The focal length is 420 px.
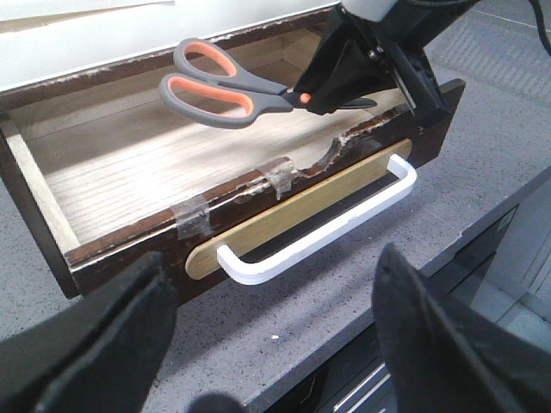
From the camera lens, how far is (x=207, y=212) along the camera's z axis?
23.3cm

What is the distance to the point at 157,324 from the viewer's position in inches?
3.93

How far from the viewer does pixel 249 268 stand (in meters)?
0.244

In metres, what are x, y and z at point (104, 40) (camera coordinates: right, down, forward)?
(-0.123, -0.105, 0.306)

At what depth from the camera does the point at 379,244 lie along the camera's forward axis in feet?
1.483

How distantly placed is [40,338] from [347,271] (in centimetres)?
37.6

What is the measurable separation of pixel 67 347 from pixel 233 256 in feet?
0.594

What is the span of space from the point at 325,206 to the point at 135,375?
0.729 ft

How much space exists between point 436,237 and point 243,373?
250 mm

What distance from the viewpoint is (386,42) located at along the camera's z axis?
0.275 metres

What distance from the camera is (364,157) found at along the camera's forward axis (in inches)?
12.06

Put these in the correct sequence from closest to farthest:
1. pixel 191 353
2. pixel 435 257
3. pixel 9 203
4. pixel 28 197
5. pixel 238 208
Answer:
pixel 238 208
pixel 28 197
pixel 191 353
pixel 435 257
pixel 9 203

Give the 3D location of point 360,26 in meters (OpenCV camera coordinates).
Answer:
(0.057, -0.110, 0.290)

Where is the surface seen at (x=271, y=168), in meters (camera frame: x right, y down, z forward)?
(-0.003, -0.012, 0.255)

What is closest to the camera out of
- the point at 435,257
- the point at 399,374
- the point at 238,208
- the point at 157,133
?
the point at 399,374

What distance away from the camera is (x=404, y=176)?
31.7 centimetres

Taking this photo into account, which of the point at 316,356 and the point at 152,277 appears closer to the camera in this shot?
the point at 152,277

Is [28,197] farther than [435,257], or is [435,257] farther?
[435,257]

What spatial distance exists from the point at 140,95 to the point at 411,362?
39.0 centimetres

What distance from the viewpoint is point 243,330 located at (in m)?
0.377

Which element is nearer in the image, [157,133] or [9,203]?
[157,133]

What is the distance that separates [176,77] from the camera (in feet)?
0.931

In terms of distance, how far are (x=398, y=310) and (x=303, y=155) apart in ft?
0.904
